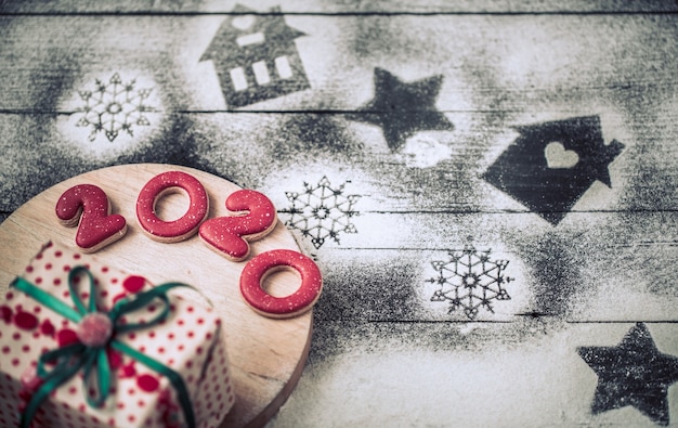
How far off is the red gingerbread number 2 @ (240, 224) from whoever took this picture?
about 28.4 in
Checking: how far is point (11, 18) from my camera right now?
about 36.5 in
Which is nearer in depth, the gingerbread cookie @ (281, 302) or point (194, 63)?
the gingerbread cookie @ (281, 302)
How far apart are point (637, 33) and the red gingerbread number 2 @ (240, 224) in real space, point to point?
about 17.6 in
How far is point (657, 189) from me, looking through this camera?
about 32.9 in
